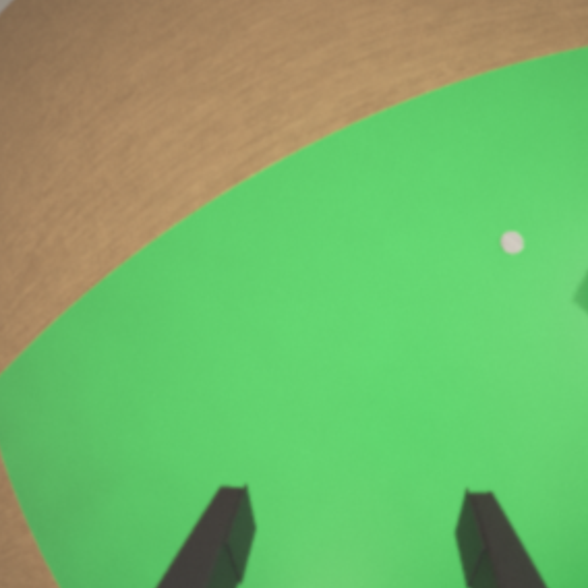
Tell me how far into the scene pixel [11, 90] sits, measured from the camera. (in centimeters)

188.3 cm

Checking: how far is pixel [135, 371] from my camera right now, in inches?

15.7 in

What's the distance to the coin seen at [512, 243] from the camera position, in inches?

11.8 in

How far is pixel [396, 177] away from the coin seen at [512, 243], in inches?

4.7 in

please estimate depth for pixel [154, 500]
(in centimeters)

37.4 cm

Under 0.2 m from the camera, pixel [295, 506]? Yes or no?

no

